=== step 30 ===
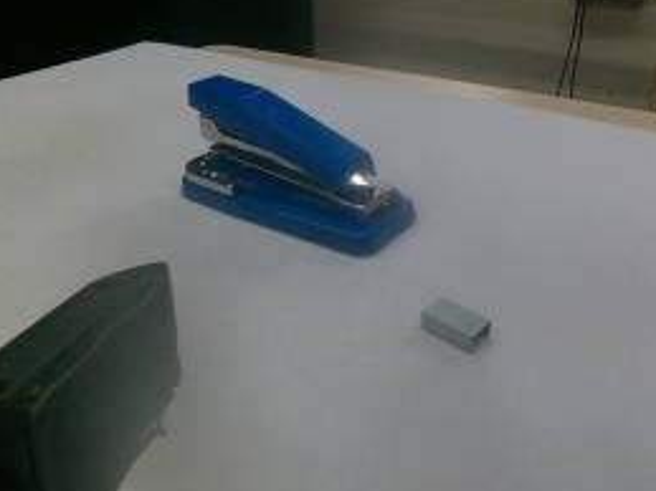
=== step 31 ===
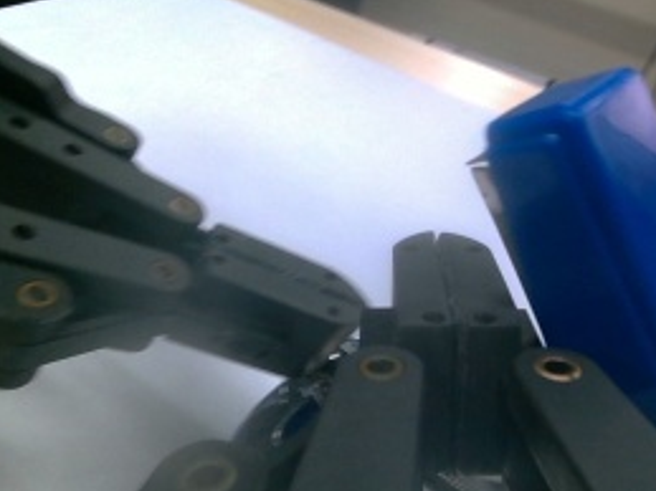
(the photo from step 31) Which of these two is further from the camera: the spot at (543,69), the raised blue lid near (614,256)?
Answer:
the spot at (543,69)
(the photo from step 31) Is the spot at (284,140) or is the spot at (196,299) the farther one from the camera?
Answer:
the spot at (284,140)
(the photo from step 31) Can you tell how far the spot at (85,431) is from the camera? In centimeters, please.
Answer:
15.7cm
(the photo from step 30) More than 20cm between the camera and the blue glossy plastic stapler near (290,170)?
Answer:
yep
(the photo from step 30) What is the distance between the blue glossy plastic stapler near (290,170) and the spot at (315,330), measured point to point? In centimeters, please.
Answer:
9.9cm
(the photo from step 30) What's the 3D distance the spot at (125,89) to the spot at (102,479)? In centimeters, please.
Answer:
48.9cm
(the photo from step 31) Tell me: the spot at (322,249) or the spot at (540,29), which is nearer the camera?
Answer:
the spot at (322,249)
